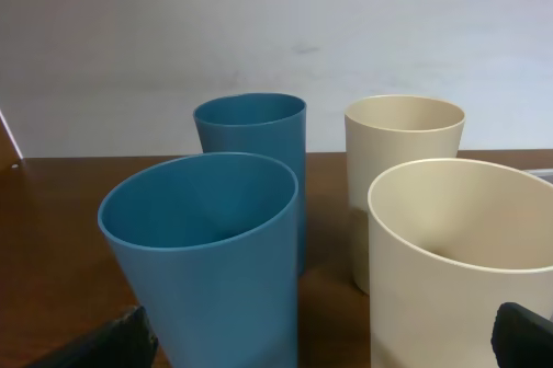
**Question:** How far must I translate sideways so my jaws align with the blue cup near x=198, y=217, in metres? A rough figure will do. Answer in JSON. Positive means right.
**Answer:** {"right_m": -0.07}

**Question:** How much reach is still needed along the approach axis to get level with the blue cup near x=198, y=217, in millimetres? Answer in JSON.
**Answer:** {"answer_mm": 111}

